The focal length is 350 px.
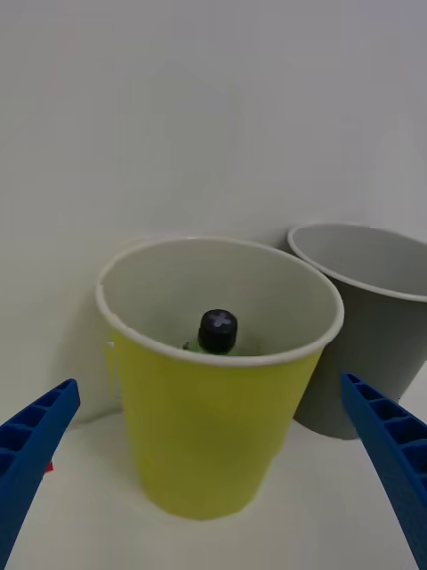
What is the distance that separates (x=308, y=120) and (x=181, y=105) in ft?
0.509

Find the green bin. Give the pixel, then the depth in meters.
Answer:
(209, 436), 0.268 meters

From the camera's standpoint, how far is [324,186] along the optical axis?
1.457 feet

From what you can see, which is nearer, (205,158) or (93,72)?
(93,72)

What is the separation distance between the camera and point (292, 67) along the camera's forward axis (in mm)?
353

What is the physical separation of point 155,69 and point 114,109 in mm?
49

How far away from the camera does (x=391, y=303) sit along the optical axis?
32.5cm

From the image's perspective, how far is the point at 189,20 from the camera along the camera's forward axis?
0.956 feet

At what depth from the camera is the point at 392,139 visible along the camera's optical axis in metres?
0.468

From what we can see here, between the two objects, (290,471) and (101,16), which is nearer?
(101,16)

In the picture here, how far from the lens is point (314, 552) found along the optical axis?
0.328 metres

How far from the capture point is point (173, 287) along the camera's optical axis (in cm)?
37.9

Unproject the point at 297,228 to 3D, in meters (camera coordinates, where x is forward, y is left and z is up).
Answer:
(0.435, -0.106, 0.073)

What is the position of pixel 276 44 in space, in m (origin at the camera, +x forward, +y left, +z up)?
(0.335, -0.062, 0.235)

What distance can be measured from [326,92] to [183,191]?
0.199m

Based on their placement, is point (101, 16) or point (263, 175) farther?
point (263, 175)

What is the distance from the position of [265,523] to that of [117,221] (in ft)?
1.090

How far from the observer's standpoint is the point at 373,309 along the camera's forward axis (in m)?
0.335
